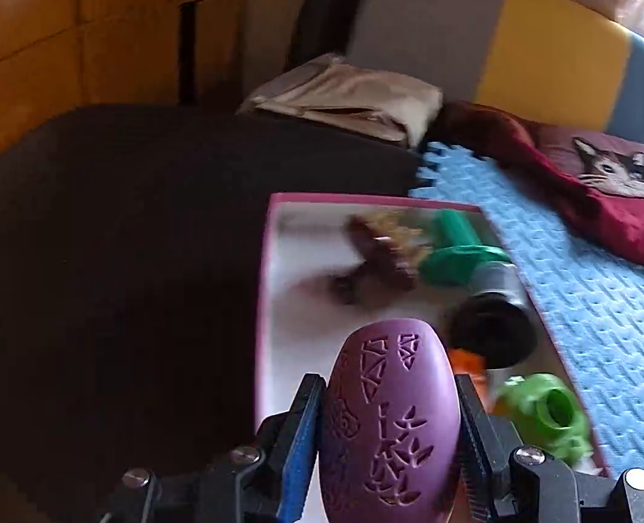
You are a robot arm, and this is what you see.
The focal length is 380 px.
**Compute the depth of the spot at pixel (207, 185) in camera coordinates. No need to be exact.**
Approx. 16 inches

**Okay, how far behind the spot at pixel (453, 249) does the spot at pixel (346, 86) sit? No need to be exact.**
Approx. 17 inches

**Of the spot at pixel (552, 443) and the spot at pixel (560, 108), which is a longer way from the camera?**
The spot at pixel (560, 108)

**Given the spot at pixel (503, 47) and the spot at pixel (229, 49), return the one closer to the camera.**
The spot at pixel (503, 47)

